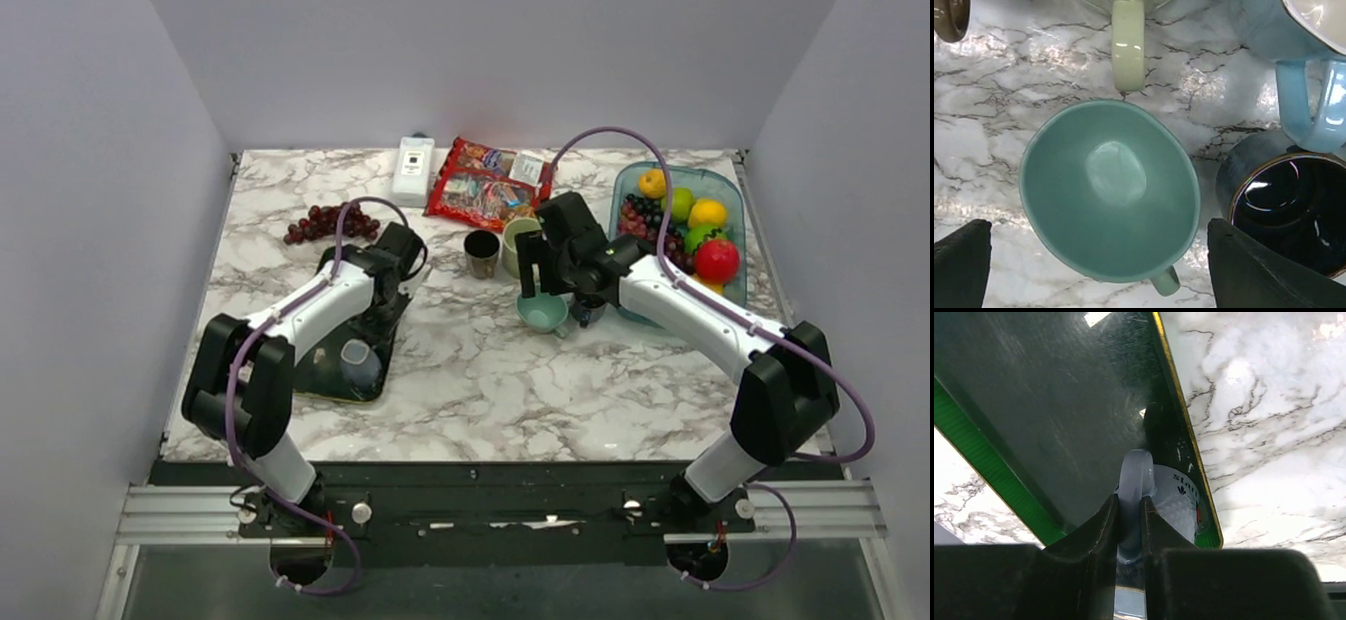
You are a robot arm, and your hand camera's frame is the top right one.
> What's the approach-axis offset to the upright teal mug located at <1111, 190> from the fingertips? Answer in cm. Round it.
9cm
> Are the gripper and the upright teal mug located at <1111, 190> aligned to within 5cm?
No
